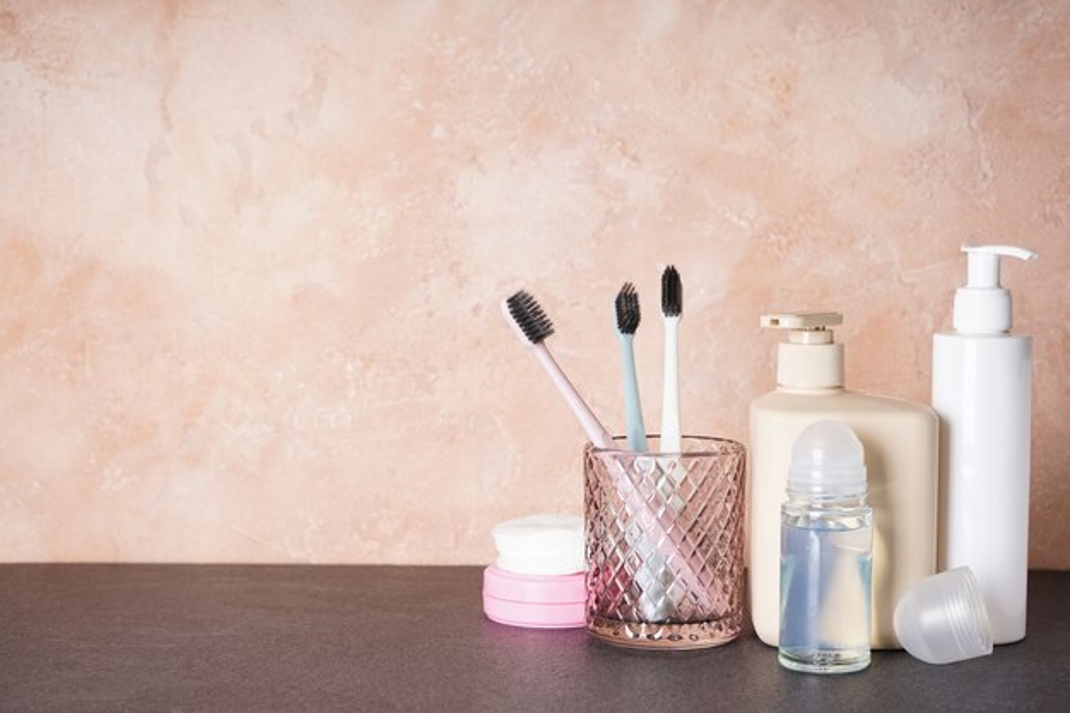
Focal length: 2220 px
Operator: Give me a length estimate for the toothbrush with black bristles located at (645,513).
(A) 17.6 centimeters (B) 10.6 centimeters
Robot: A
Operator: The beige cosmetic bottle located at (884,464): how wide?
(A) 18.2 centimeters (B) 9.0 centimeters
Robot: B
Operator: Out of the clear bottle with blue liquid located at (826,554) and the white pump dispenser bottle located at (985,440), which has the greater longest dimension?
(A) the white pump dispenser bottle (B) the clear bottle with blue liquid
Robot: A
